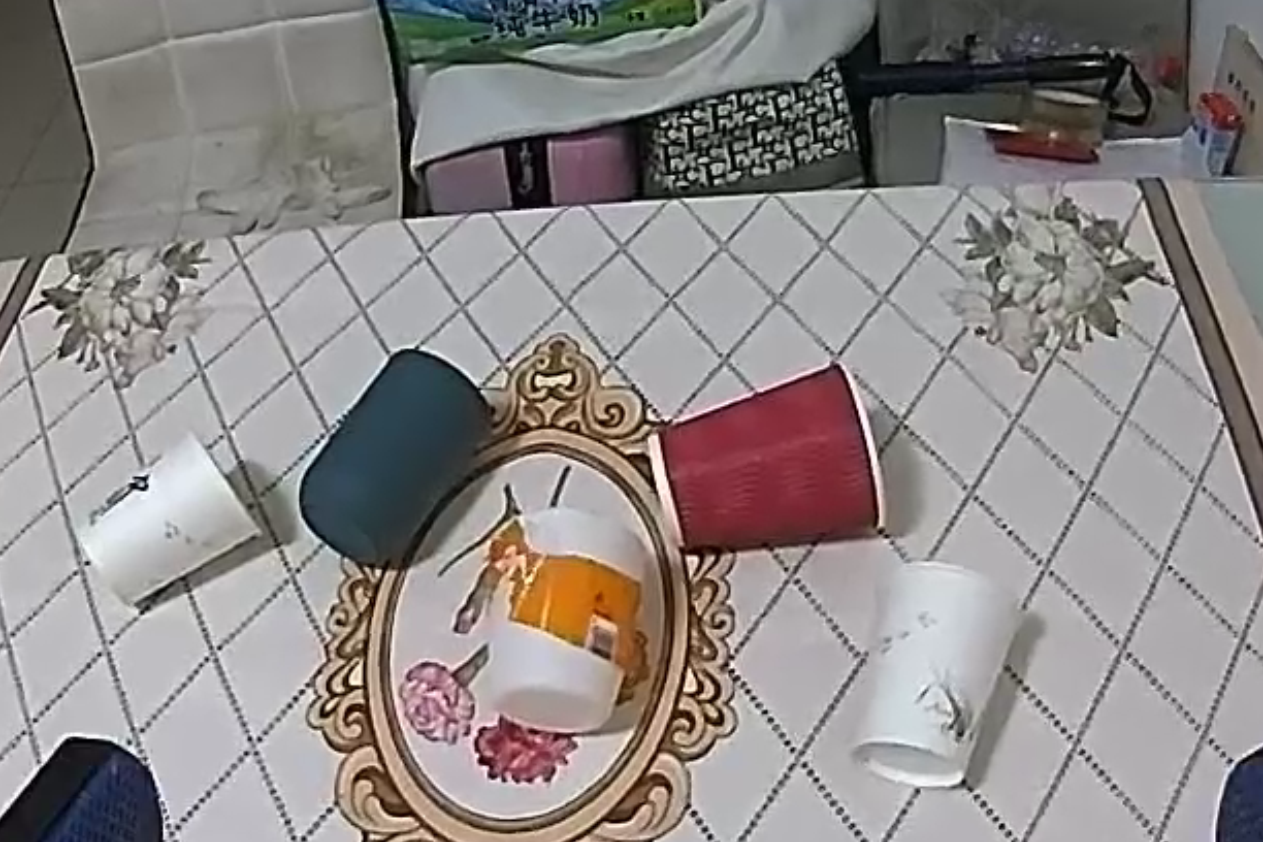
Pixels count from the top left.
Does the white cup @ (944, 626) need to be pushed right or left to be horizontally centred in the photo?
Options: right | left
left

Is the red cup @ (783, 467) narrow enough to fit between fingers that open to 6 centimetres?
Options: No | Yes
No

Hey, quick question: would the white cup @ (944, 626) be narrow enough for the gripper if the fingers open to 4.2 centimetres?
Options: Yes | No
No

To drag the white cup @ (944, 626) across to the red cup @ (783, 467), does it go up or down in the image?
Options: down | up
up

